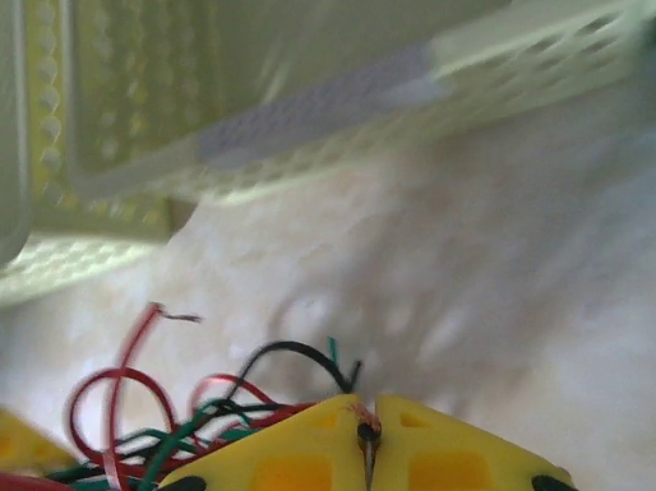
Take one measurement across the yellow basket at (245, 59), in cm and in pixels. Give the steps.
Actual size ≈ 21.1 cm
Edges: (65, 61), (633, 61)
Size in pixels = 633 − 65 = 568 px
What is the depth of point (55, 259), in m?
0.243
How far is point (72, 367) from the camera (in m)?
0.298
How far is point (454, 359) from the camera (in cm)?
19.9
